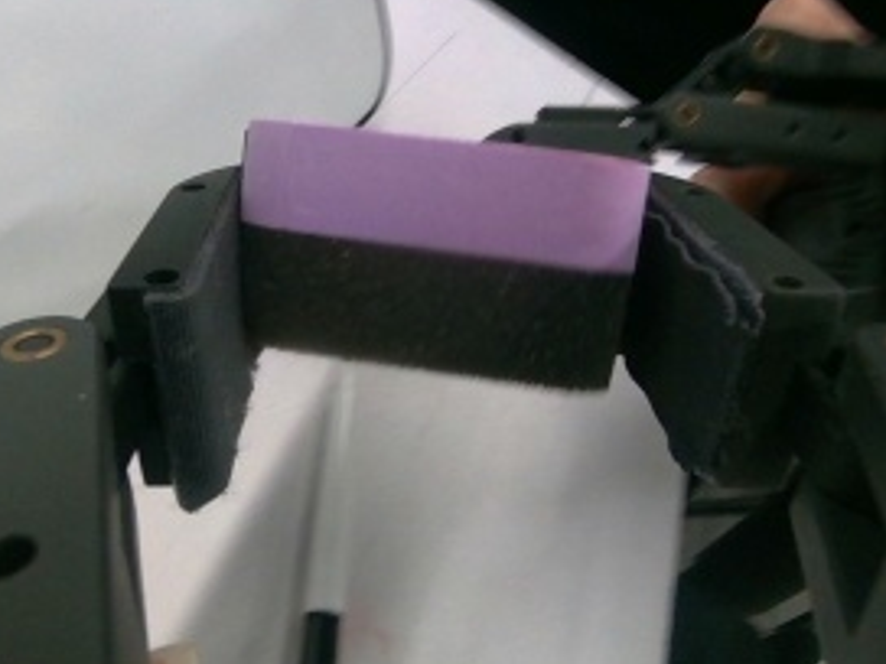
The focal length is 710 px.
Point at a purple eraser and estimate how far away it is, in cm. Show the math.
Position in the image: (500, 200)
Opposite edges: (246, 168), (640, 219)
Apparent size = √((640 - 246)² + (219 - 168)²) = 397 px
True size ≈ 5.6 cm
Depth = focal length × true size / apparent size = 710 × 5.6 / 397 = 10.0 cm
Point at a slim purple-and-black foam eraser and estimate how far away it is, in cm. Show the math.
Position in the image: (441, 249)
Opposite edges: (242, 223), (629, 278)
Apparent size = √((629 - 242)² + (278 - 223)²) = 391 px
True size ≈ 5.5 cm
Depth = focal length × true size / apparent size = 710 × 5.5 / 391 = 10.0 cm
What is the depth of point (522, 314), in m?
0.101
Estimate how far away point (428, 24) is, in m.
0.431
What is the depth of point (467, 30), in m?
0.449
